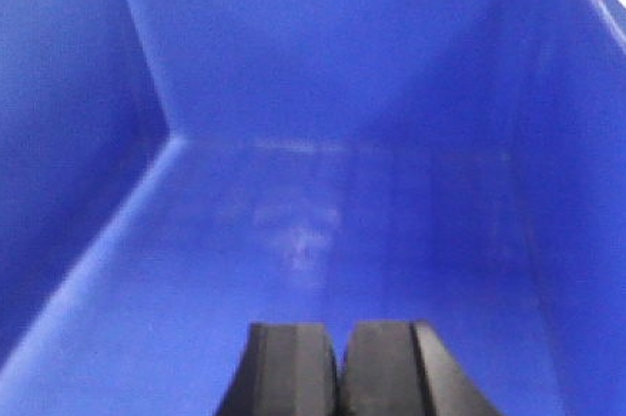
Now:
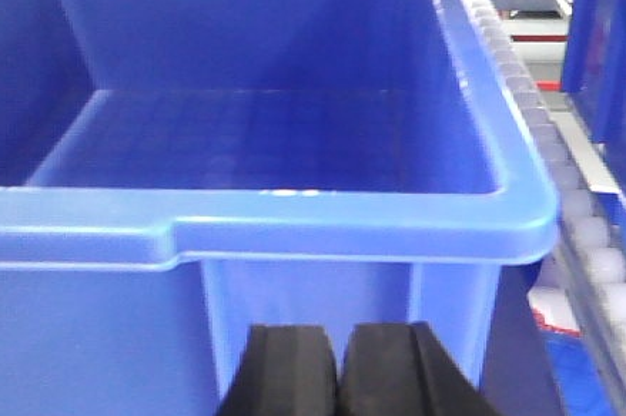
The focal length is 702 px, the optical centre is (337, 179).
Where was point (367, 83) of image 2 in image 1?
[485, 146]
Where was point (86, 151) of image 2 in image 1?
[155, 217]
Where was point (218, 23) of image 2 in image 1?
[315, 69]
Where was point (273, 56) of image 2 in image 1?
[376, 109]
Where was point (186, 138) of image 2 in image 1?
[271, 207]
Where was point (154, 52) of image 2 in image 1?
[239, 98]
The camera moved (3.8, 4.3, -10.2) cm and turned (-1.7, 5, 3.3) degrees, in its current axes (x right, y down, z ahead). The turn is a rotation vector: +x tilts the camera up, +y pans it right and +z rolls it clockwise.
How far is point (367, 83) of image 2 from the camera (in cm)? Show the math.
Match in image 1: (485, 146)
Lens distortion: small
Without the rotation = (485, 146) rotated by (1.7, -5, -3.3) degrees = (420, 119)
Parallax in x = 420 - 367 = 53 px
Pixels from centre = 420 - 337 = 83 px
Depth = (focal length * move right - pixels from centre * move ahead) / parallax = (702 * 3.8 - 83 * (-10.2)) / 53 = (2667.6 - (-846.6)) / 53 = 3514.2 / 53 = 66.3 cm
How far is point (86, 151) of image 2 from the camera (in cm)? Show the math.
Match in image 1: (155, 217)
Lens distortion: small
Without the rotation = (155, 217) rotated by (1.7, -5, -3.3) degrees = (90, 209)
Parallax in y = 209 - 151 = 58 px
Pixels from centre = 209 - 179 = 30 px
Depth = (focal length * move down - pixels from centre * move ahead) / parallax = (702 * 4.3 - 30 * (-10.2)) / 58 = (3018.6 - (-306)) / 58 = 3324.6 / 58 = 57.3 cm
